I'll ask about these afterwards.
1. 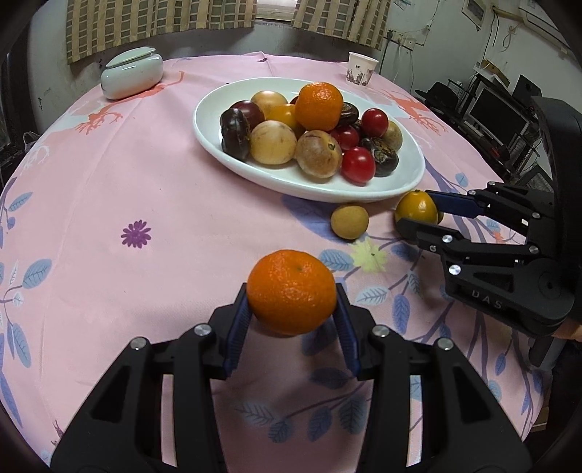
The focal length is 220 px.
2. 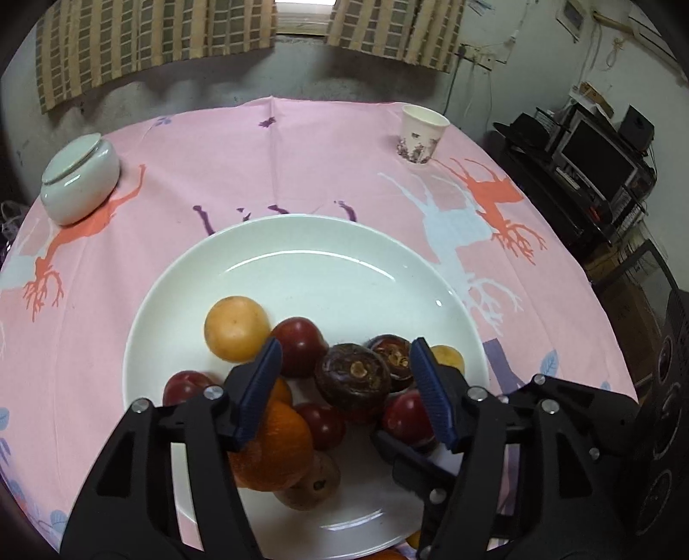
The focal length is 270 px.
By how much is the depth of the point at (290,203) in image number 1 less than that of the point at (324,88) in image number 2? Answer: 0.620 m
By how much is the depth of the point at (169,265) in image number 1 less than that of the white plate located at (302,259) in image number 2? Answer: 0.091 m
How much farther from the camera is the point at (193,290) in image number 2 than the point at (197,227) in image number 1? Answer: 0.031 m
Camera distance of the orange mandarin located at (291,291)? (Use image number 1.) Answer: approximately 0.094 m
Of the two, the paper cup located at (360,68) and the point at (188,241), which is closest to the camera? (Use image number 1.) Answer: the point at (188,241)
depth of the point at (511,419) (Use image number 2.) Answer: approximately 0.065 m
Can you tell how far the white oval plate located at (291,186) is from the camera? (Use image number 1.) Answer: approximately 0.141 m
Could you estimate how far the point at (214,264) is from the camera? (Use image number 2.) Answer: approximately 0.191 m
